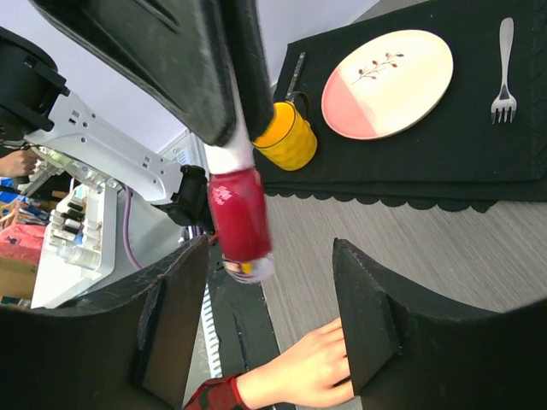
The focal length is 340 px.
Please report the distance between the lens and the spot at [205, 249]. approximately 14.6 cm
Between the spot at [312, 95] and the spot at [495, 246], what's closest to the camera? the spot at [495, 246]
Work out whether the spot at [392, 366] or the spot at [434, 51] is the more distant one. the spot at [434, 51]
Where along the depth axis is the spot at [78, 192], counting from the camera? approximately 97.7 cm
